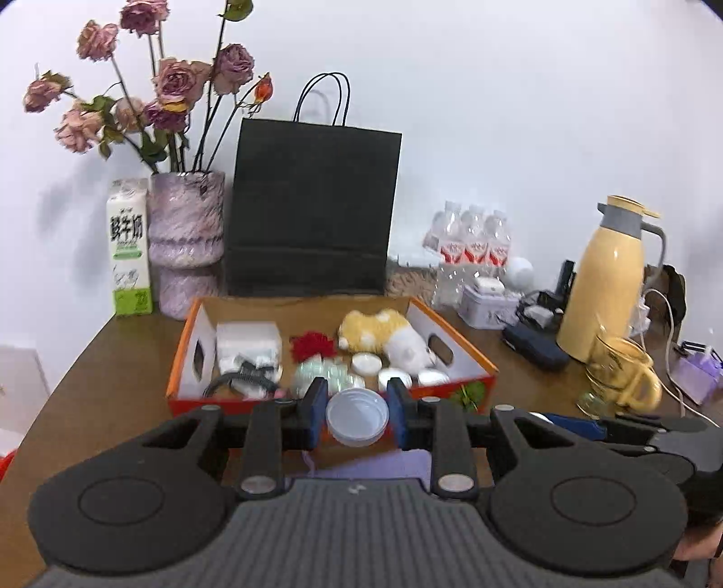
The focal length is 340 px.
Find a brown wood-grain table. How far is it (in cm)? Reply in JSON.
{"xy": [113, 362], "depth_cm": 36.3}
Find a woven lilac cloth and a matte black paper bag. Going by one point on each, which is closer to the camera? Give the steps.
Woven lilac cloth: at (384, 466), depth ≈ 28.3 cm
Matte black paper bag: at (311, 208), depth ≈ 49.5 cm
Compare the depths: 28.3 < 49.5
Answer: woven lilac cloth
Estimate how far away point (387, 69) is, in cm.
52.0
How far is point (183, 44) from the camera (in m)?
0.413
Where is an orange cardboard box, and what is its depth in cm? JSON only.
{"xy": [189, 348], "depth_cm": 32.3}
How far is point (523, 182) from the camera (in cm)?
66.8
